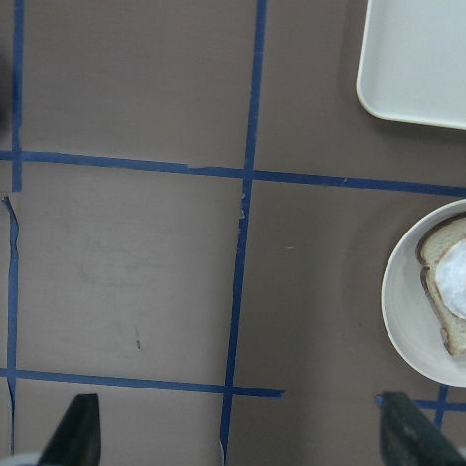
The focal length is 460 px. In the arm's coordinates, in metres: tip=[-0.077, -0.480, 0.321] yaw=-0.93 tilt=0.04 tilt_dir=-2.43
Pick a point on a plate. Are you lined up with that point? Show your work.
Plate: at (410, 320)
Where the gripper would land: (211, 248)
Error right in the picture: about 0.208 m
Error up in the picture: about -0.077 m
Picture right, in the arm's axes = (cos(yaw), sin(yaw)) = (cos(-0.93), sin(-0.93)) = (0.598, -0.802)
Picture up, in the arm's axes = (-sin(yaw), cos(yaw)) = (0.802, 0.598)
Move = error right * picture right + error up * picture up = 0.208 * (0.598, -0.802) + (-0.077) * (0.802, 0.598) = (0.063, -0.213) m
Goal = tip + move = (-0.077, -0.480) + (0.063, -0.213) = (-0.014, -0.693) m
Distance to move = sqrt(0.063^2 + (-0.213)^2) = 0.222 m
Lined up (within 0.02 m)? 0.222 >= 0.02, so no
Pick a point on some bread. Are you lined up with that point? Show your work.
Bread: at (463, 335)
Where the gripper would land: (211, 248)
Error right in the picture: about 0.266 m
Error up in the picture: about -0.095 m
Picture right, in the arm's axes = (cos(yaw), sin(yaw)) = (cos(-0.93), sin(-0.93)) = (0.598, -0.802)
Picture up, in the arm's axes = (-sin(yaw), cos(yaw)) = (0.802, 0.598)
Move = error right * picture right + error up * picture up = 0.266 * (0.598, -0.802) + (-0.095) * (0.802, 0.598) = (0.083, -0.270) m
Goal = tip + move = (-0.077, -0.480) + (0.083, -0.270) = (0.006, -0.750) m
Distance to move = sqrt(0.083^2 + (-0.270)^2) = 0.282 m
Lined up (within 0.02 m)? 0.282 >= 0.02, so no
